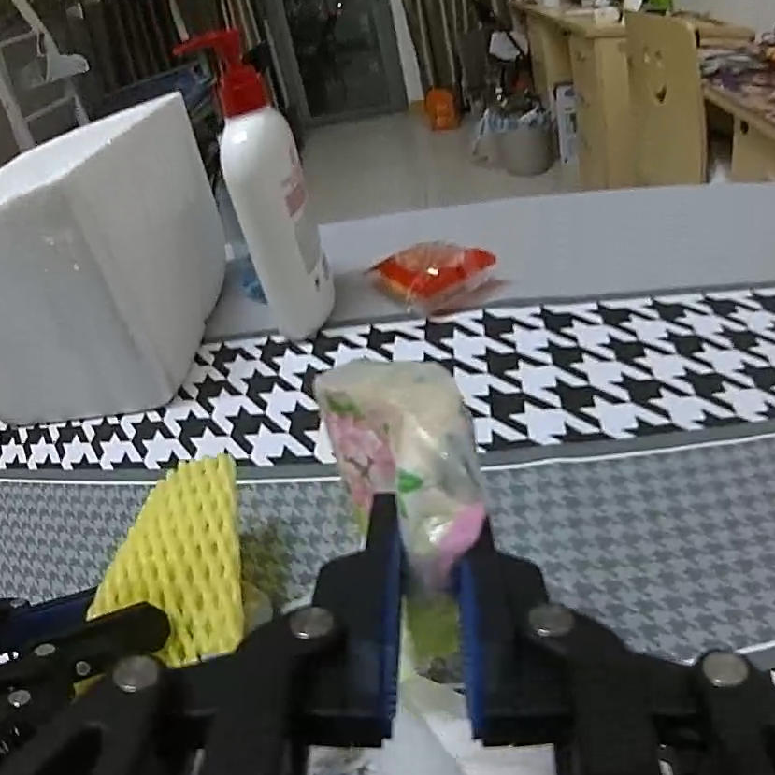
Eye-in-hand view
<question>What's the range from the camera to the white foam box at x=70, y=280?</question>
<answer>269 mm</answer>
<question>Width across the red snack packet at x=428, y=277, please.</question>
<answer>66 mm</answer>
<question>Give me the direct distance from the red snack packet at x=428, y=277 to the white foam box at x=70, y=280.</question>
<answer>214 mm</answer>
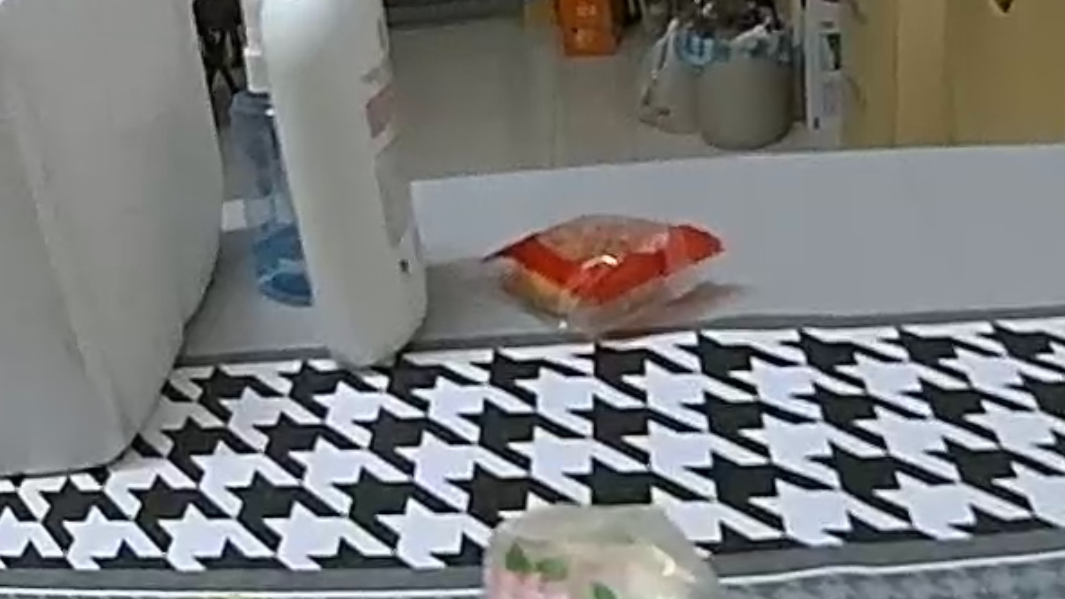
<question>What's the range from the camera to the red snack packet at x=596, y=276?</question>
<answer>387 mm</answer>
